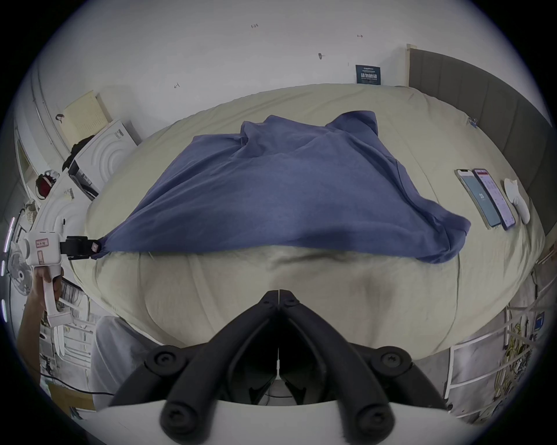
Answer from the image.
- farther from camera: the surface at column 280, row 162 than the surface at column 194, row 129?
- No.
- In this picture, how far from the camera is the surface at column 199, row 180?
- Roughly 289 millimetres from the viewpoint.
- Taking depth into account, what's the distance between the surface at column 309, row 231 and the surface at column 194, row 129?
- About 690 millimetres apart.
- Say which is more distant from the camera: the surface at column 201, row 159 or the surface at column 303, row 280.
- Farther: the surface at column 201, row 159
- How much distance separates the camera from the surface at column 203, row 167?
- Roughly 316 millimetres.
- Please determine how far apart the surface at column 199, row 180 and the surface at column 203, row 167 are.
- Looks like 45 millimetres.
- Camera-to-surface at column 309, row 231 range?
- Close to 189 millimetres.
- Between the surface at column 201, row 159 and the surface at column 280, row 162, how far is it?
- Around 196 millimetres, point to point.
